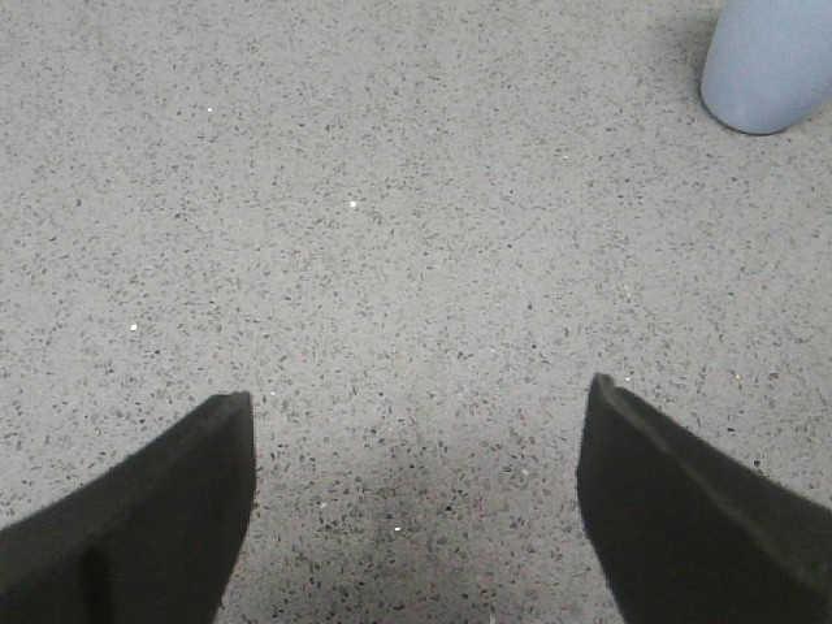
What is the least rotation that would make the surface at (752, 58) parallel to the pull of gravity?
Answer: Roughly 3 deg
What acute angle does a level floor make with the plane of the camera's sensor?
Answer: Roughly 25 deg
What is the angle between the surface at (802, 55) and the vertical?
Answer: Roughly 2 deg
